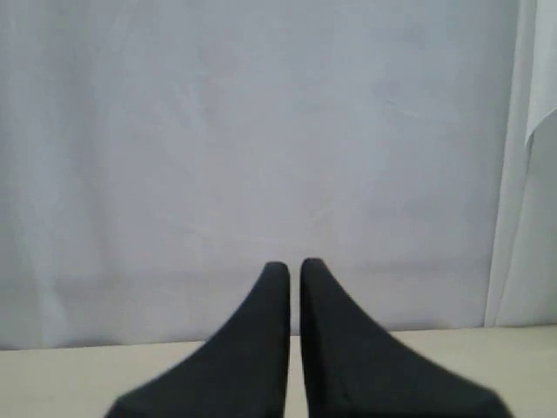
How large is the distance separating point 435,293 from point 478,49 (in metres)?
0.39

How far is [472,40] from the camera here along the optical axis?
649 millimetres

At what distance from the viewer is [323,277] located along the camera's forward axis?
0.10 m

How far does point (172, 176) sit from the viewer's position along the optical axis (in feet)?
2.26

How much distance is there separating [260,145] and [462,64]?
0.33 m

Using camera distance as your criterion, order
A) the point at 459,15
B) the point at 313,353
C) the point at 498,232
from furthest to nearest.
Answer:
the point at 498,232 → the point at 459,15 → the point at 313,353

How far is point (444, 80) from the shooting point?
2.168ft

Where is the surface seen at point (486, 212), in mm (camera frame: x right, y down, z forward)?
(336, 32, 698)

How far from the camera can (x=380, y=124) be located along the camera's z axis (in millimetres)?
673

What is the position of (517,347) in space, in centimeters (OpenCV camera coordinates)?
(36.7, 23.9, 66.4)

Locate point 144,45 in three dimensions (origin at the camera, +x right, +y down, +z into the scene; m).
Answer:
(-0.202, -0.221, 0.652)

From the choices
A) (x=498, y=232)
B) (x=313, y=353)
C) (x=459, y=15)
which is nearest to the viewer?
(x=313, y=353)

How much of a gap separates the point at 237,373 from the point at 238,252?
0.66 m

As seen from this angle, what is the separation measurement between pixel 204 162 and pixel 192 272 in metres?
0.19

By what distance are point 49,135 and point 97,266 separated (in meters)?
0.22

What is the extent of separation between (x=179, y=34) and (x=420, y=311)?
0.59 meters

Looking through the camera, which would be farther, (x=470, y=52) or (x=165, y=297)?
(x=165, y=297)

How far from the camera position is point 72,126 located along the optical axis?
2.215 feet

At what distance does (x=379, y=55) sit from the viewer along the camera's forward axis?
0.65 metres

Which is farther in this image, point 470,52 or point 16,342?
point 16,342

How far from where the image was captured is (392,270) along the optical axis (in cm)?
72.0

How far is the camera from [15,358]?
0.70 metres

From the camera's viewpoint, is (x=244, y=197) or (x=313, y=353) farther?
(x=244, y=197)
